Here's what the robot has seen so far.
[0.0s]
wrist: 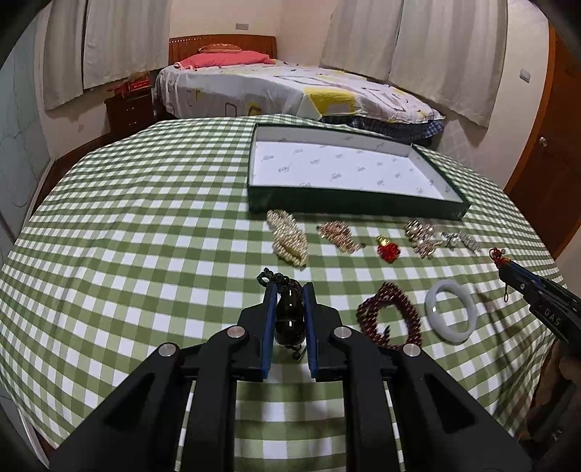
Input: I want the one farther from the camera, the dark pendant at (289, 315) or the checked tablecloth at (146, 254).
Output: checked tablecloth
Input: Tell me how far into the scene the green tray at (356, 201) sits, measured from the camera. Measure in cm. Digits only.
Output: 24.4
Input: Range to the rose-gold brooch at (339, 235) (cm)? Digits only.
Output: 23.0
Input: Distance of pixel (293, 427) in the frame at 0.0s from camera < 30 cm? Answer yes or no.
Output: Yes
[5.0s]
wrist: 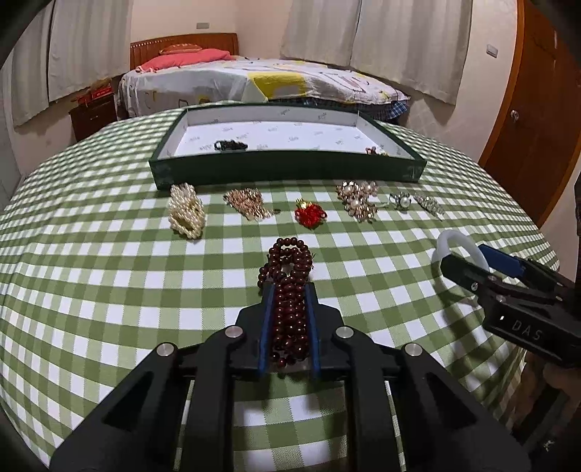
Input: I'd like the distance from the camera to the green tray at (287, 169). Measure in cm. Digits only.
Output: 22.0
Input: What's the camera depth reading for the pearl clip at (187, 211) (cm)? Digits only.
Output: 16.2
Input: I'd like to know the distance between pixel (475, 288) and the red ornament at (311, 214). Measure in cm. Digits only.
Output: 14.0
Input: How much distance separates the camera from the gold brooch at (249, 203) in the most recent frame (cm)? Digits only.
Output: 19.4
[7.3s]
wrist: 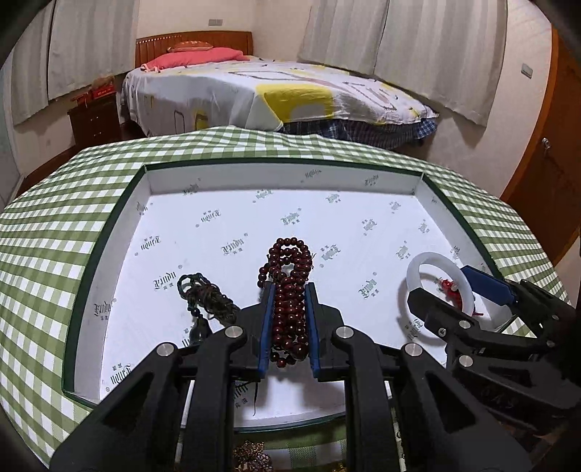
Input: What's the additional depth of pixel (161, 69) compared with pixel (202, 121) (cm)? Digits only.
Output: 64.6
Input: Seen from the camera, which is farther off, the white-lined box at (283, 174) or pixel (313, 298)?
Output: white-lined box at (283, 174)
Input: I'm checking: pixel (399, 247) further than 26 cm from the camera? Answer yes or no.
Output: No
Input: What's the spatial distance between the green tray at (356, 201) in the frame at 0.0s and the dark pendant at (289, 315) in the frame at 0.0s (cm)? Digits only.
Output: 17.3
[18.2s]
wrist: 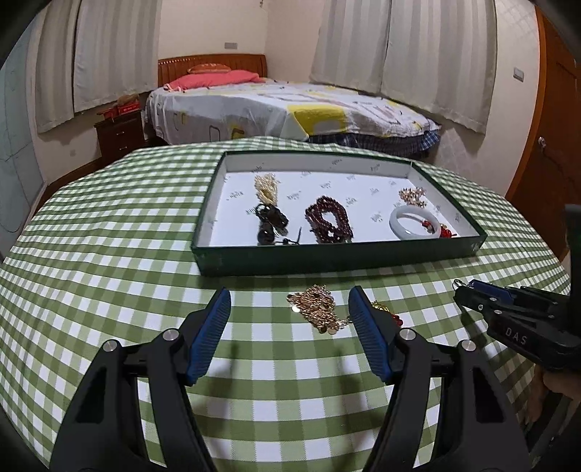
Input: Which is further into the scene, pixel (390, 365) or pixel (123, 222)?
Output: pixel (123, 222)
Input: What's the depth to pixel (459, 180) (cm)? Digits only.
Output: 44.0
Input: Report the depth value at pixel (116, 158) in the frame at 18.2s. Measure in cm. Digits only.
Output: 148.0
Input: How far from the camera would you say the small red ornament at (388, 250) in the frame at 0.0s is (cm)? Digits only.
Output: 21.3
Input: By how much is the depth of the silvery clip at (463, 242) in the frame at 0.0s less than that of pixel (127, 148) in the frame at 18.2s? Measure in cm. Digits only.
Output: 126.7
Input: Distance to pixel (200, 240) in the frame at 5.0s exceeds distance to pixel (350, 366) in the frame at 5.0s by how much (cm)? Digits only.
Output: 10.2
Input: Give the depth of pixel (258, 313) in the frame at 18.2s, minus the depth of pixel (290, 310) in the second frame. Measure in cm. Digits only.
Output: 4.9
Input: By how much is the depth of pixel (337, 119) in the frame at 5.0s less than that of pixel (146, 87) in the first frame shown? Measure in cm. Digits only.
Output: 95.0
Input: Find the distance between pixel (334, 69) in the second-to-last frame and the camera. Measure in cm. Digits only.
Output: 138.5
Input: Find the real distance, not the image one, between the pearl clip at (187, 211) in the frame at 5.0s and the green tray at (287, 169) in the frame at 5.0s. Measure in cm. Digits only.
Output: 10.8
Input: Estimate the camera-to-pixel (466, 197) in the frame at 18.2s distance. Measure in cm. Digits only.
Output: 36.6
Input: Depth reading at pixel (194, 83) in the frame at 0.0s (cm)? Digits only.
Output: 98.9
